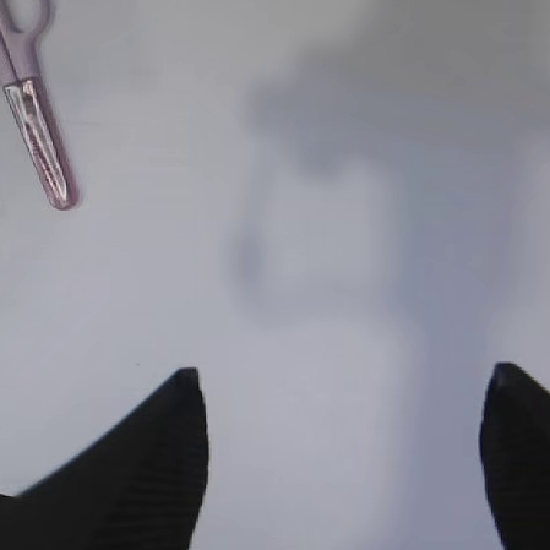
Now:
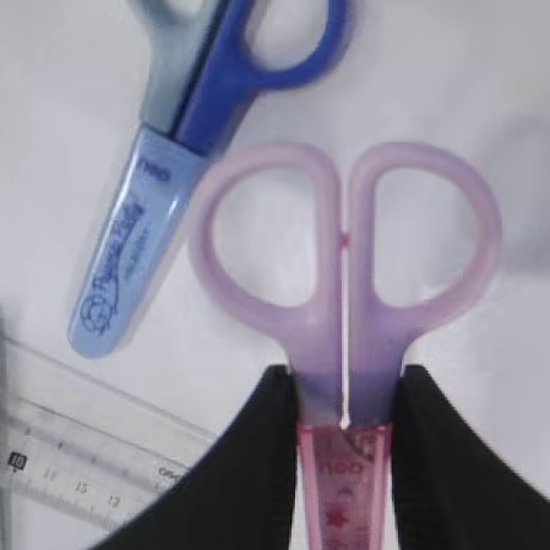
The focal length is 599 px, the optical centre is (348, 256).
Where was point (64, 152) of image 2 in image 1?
out of view
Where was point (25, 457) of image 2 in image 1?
out of view
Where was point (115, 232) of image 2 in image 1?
out of view
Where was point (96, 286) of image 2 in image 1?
out of view
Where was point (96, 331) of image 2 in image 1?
out of view
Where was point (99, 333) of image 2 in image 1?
out of view
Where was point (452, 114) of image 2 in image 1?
out of view
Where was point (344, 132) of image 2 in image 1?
out of view
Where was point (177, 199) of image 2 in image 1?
out of view
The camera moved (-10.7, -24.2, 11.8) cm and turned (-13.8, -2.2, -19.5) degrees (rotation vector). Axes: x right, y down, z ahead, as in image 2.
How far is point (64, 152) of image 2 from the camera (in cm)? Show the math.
Match in image 1: out of view, so can't triangulate
Estimated depth ≈ 15.8 cm
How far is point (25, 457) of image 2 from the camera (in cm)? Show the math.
Match in image 1: out of view, so can't triangulate
Estimated depth ≈ 19.2 cm
